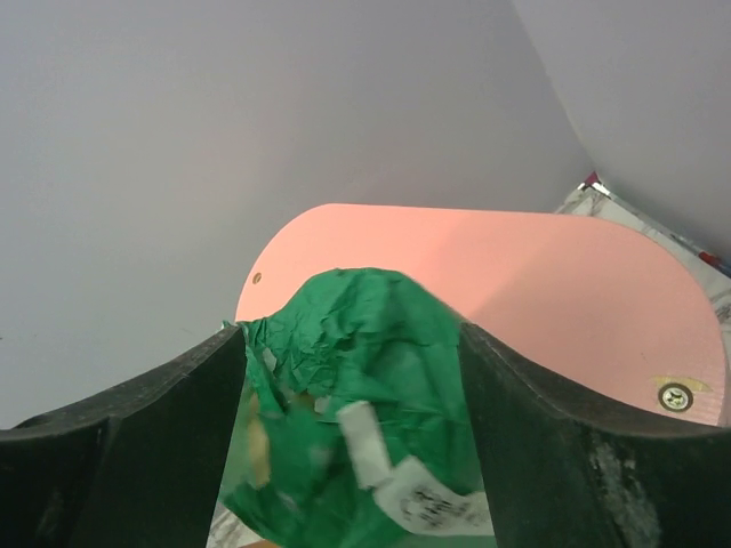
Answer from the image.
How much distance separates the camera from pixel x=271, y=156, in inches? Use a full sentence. The camera is separated from pixel x=271, y=156 by 19.0 inches.
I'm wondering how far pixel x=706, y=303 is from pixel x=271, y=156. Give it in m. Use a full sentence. From pixel x=271, y=156 to pixel x=706, y=303 it is 0.406 meters.
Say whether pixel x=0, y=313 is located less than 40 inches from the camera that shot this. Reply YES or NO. YES
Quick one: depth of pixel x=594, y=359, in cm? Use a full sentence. Pixel x=594, y=359 sits 22.8 centimeters from the camera.
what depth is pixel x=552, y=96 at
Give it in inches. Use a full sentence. The z-distance from the camera to pixel x=552, y=96 is 22.7 inches.
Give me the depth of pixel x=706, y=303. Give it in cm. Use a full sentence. In this image, the depth of pixel x=706, y=303 is roughly 20.7 centimeters.
